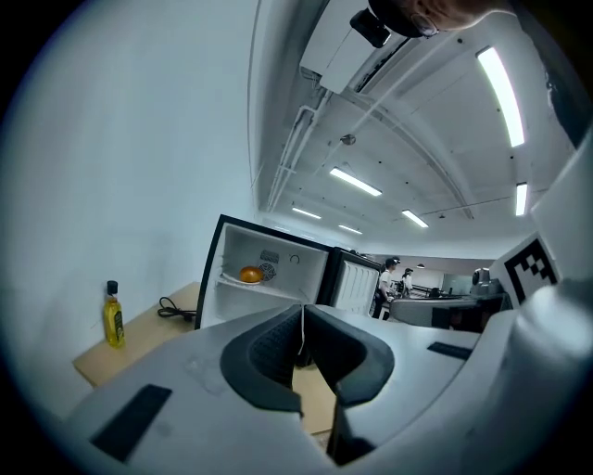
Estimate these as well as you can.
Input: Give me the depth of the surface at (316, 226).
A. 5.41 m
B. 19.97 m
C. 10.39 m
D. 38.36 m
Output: A
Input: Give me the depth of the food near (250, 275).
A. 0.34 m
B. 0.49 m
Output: B
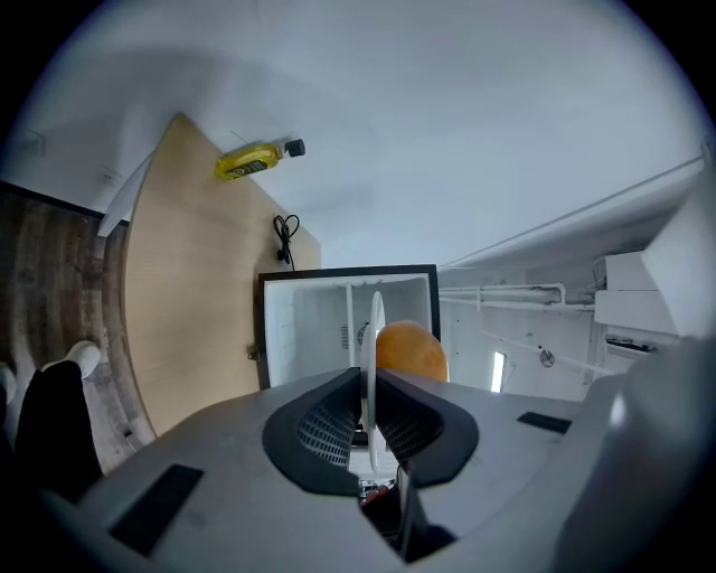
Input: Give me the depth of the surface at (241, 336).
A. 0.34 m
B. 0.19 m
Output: A
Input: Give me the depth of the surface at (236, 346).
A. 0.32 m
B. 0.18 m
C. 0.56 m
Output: A
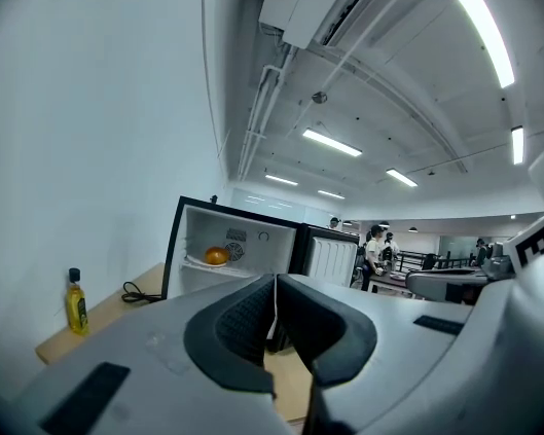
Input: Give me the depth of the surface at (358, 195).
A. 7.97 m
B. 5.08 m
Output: B
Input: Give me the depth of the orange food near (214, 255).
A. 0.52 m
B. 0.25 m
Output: A
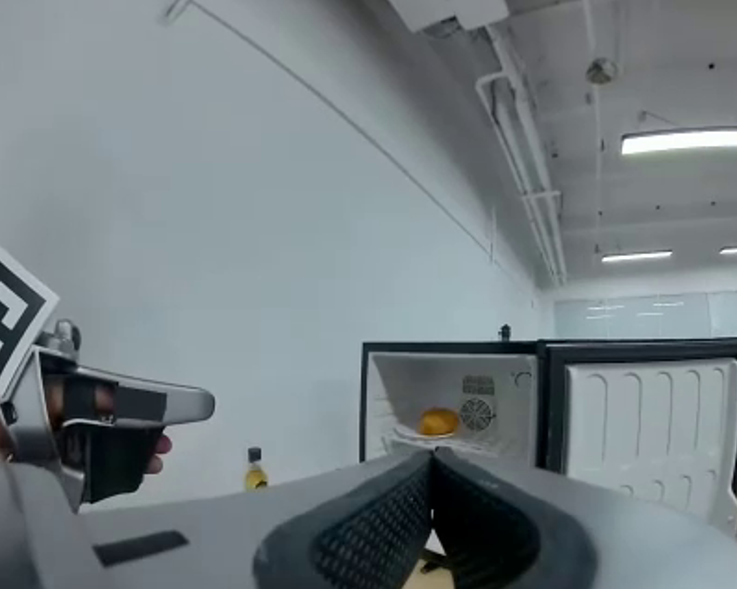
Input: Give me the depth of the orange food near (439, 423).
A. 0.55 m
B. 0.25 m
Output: A
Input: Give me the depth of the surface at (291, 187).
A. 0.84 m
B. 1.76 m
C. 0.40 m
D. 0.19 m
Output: A
